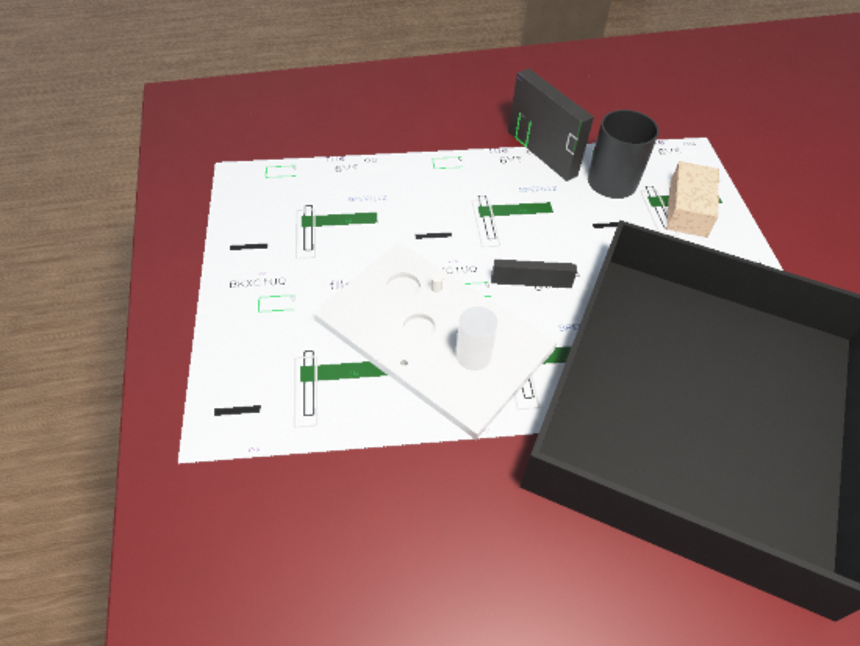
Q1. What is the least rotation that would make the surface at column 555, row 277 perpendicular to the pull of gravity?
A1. 88 deg

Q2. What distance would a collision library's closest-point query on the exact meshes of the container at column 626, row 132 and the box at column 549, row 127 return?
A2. 0.8 cm

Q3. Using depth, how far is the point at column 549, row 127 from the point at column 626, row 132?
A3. 7.3 cm

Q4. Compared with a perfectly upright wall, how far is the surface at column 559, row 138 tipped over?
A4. 0 deg

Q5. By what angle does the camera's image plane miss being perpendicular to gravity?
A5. 37 deg

